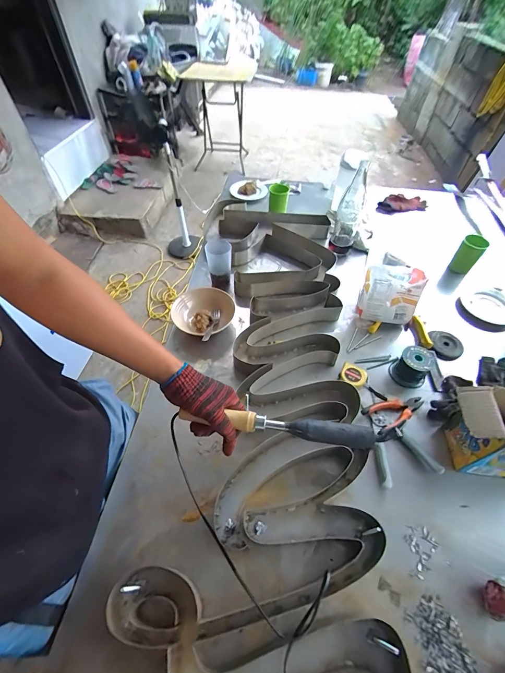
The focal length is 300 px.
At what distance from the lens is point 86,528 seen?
439 millimetres

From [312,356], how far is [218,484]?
13.98 inches

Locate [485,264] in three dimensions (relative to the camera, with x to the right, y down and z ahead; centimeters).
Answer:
(80.0, -24.8, 103.1)

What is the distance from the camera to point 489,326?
33.40 inches

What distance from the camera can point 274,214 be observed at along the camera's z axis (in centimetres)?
112.1

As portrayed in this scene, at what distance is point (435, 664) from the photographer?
0.435 m

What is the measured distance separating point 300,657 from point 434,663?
193 millimetres

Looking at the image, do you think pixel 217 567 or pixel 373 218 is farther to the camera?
pixel 373 218

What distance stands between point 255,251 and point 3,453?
926 mm

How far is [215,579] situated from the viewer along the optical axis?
0.484 meters

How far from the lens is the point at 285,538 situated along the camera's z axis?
0.524m

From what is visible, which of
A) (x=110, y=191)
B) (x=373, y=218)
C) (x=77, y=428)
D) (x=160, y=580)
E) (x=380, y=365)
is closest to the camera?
(x=77, y=428)

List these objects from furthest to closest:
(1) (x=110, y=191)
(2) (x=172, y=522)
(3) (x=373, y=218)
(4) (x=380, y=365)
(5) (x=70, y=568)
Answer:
1. (1) (x=110, y=191)
2. (3) (x=373, y=218)
3. (4) (x=380, y=365)
4. (2) (x=172, y=522)
5. (5) (x=70, y=568)

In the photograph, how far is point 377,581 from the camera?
0.492m

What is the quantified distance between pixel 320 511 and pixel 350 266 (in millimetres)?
790

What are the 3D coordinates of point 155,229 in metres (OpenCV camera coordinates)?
(-0.762, -0.840, 2.365)

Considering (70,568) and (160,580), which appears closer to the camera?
(70,568)

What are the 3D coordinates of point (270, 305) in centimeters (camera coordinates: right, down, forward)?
(5.1, -8.8, 85.6)

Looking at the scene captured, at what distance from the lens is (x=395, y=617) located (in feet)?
1.532

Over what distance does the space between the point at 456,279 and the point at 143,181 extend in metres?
2.357

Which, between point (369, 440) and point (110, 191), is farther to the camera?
point (110, 191)

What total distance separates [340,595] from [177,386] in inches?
16.74

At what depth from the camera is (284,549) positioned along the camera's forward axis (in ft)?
1.722
